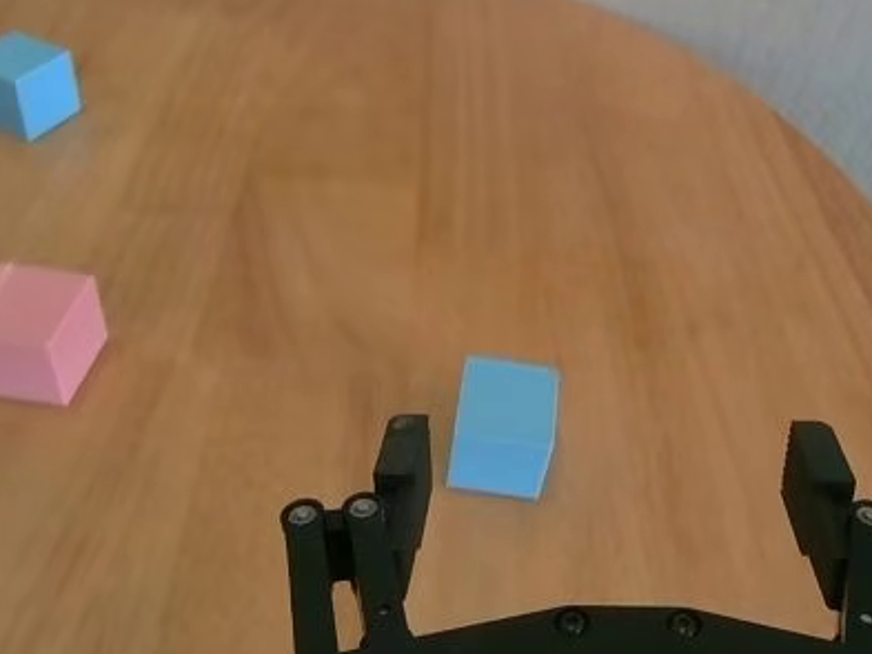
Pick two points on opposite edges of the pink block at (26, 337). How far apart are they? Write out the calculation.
Real size ≈ 4.0 cm
Endpoints: (18, 397), (37, 267)
Size in pixels = √((37 − 18)² + (397 − 267)²) = 131 px
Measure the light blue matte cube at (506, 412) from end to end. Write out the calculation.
Real size ≈ 4.1 cm
Endpoints: (496, 492), (514, 362)
Size in pixels = √((514 − 496)² + (492 − 362)²) = 131 px
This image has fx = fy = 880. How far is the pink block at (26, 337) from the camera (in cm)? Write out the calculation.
Distance = focal length × real size ÷ size in pixels = 880 × 4.0 ÷ 131 = 26.9 cm
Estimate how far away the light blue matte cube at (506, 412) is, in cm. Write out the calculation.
Distance = focal length × real size ÷ size in pixels = 880 × 4.1 ÷ 131 = 27.5 cm
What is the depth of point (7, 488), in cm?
25.2
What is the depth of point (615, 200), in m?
0.406
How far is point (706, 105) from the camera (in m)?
0.485
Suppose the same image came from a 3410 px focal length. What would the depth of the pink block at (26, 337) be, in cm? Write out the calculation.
Distance = focal length × real size ÷ size in pixels = 3410 × 4.0 ÷ 131 = 104.1 cm
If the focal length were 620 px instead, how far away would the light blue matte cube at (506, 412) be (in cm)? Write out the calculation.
Distance = focal length × real size ÷ size in pixels = 620 × 4.1 ÷ 131 = 19.4 cm
